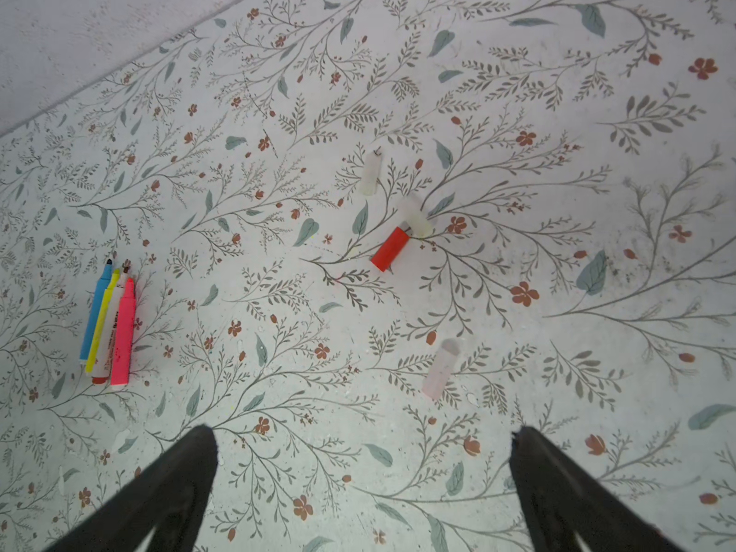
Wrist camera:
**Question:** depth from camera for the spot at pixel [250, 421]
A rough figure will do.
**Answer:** 30 cm.

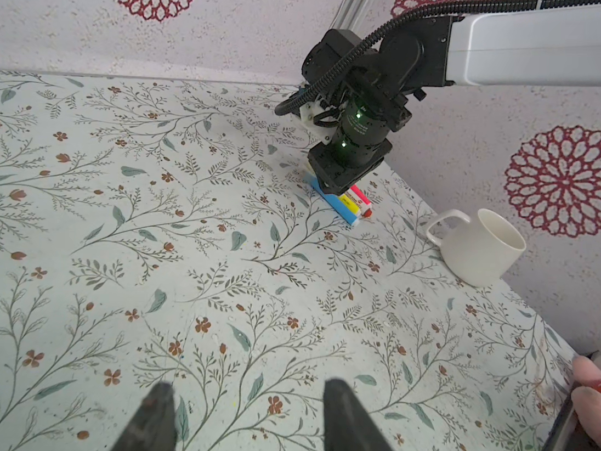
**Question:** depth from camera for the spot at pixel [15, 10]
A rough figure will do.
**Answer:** 45 cm.

